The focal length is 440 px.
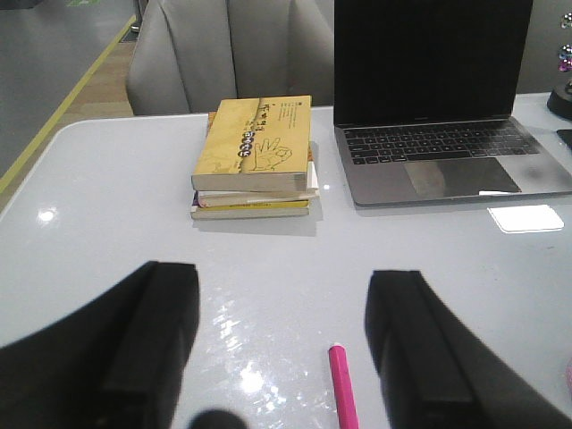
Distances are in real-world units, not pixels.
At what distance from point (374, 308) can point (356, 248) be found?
425 millimetres

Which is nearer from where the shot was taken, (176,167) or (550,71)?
(176,167)

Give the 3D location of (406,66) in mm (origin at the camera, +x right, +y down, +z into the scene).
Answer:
(187, -201, 691)

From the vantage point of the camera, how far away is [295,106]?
0.663 meters

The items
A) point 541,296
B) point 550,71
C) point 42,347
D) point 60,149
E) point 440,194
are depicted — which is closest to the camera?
point 42,347

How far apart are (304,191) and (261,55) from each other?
584 millimetres

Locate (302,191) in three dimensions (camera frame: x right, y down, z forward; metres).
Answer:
(0.020, -0.004, 0.555)

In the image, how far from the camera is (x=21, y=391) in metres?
0.058

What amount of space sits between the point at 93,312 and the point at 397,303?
6.0 centimetres

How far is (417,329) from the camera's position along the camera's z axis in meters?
0.085

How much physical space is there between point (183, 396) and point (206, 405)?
23mm

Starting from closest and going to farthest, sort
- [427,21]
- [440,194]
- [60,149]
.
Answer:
[440,194]
[427,21]
[60,149]

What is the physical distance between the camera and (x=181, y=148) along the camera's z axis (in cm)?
70.9

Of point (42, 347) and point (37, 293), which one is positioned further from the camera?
point (37, 293)

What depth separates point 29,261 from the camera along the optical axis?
0.521 meters

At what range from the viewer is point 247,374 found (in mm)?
399

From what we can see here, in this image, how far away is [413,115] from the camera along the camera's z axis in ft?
2.398

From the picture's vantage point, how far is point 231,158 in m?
0.564

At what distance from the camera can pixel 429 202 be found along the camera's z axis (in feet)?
1.895

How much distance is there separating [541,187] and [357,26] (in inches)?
13.49

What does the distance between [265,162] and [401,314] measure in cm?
46.8

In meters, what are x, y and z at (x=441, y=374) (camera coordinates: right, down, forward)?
(0.026, 0.030, 0.073)

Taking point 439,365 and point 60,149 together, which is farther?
point 60,149
